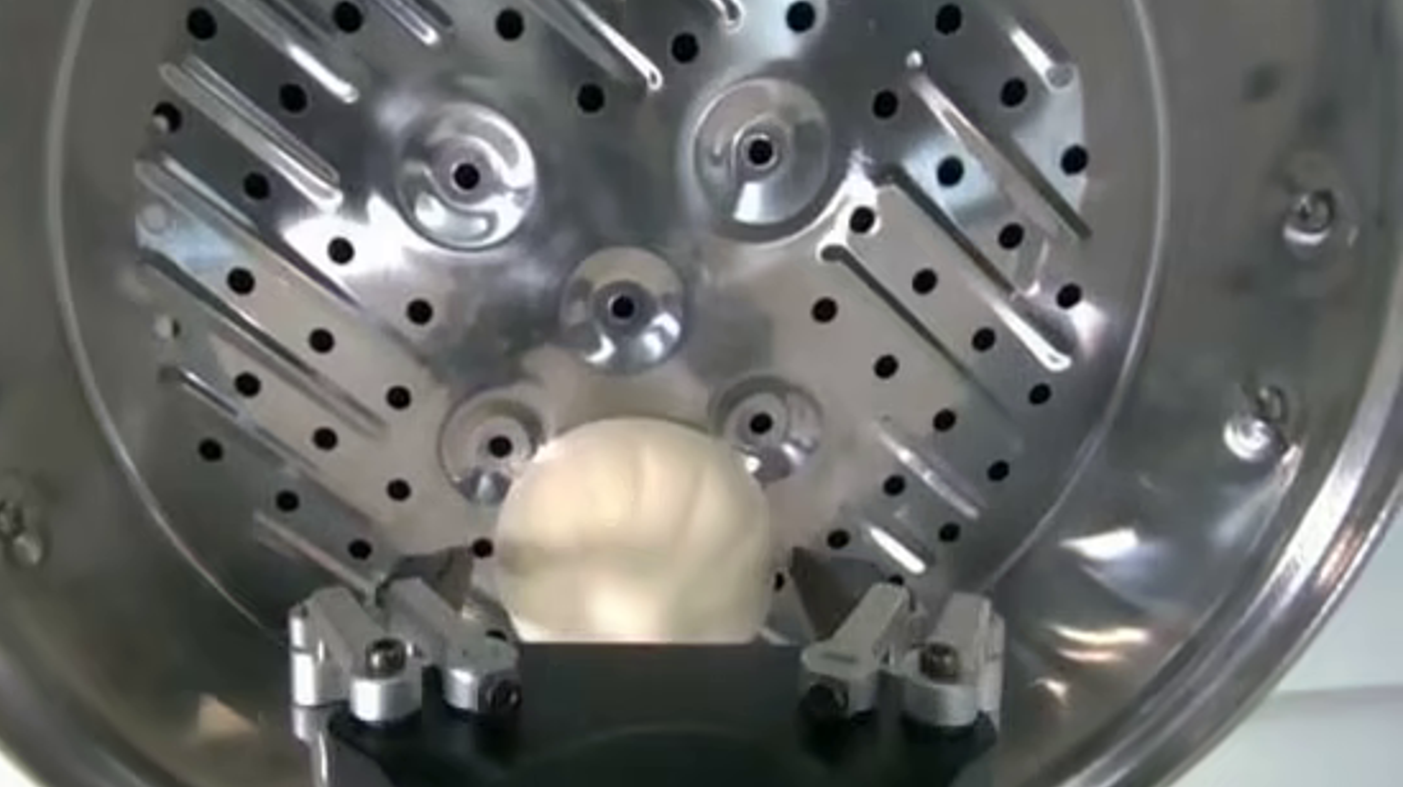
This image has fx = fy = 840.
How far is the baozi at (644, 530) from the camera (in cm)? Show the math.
Real span: about 7.8 cm
Edges: (497, 528), (773, 533)
Span in the image = sqrt((773 - 497)^2 + (533 - 528)^2) = 276 px
Distance = focal length * real span / span in the image = 840 * 7.8 / 276 = 23.7 cm
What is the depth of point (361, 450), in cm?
23.2
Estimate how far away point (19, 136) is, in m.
0.183
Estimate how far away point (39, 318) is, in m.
0.198
